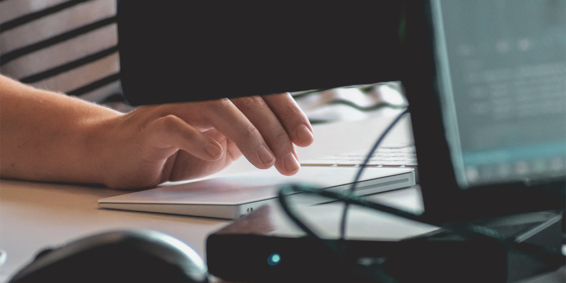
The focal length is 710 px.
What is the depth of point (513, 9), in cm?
31.6
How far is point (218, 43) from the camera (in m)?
0.35
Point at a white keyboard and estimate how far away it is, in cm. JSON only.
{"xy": [375, 161], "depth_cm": 50.8}
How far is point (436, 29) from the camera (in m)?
0.31
